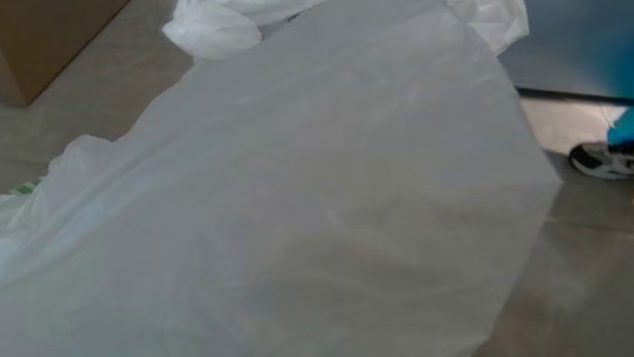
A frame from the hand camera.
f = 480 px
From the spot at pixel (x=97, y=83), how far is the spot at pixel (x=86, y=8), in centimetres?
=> 32.1
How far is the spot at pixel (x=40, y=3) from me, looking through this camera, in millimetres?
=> 1334
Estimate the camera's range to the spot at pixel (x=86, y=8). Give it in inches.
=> 61.7
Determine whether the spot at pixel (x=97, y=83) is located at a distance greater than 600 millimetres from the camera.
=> yes
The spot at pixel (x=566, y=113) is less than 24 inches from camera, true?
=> no
